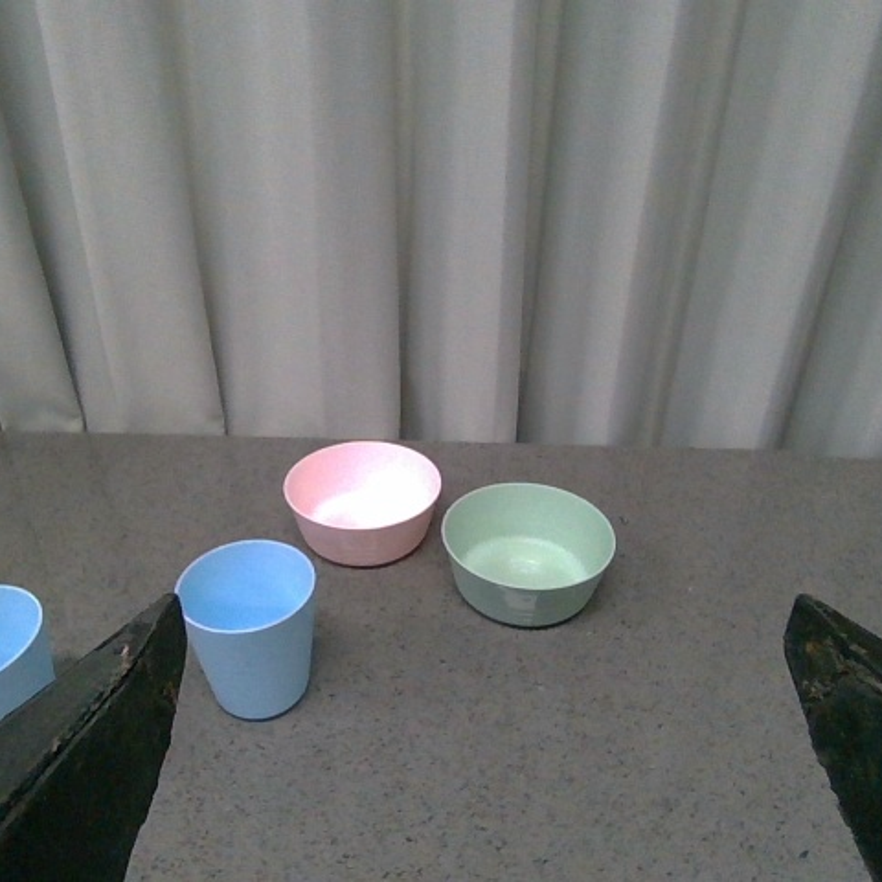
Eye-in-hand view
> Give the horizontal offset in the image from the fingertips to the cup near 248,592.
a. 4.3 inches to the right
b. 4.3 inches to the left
b.
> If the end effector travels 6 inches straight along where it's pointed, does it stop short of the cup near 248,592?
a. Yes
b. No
a.
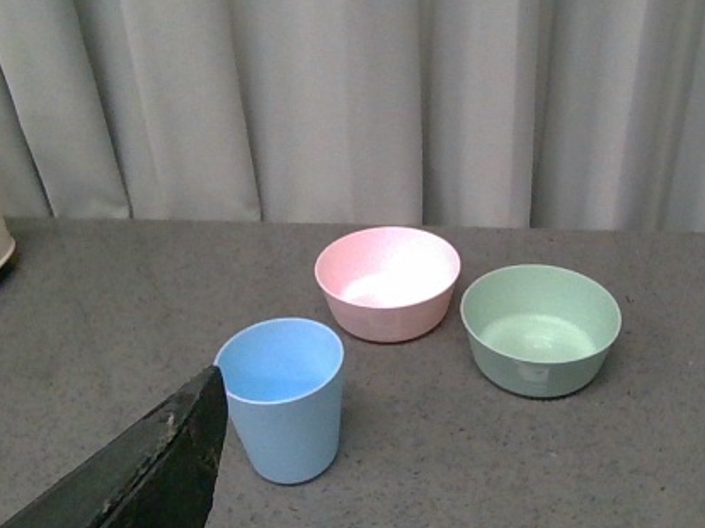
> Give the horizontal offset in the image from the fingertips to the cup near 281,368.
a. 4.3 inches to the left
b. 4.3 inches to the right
a.
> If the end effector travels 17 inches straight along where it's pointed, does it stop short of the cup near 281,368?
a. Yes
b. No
b.
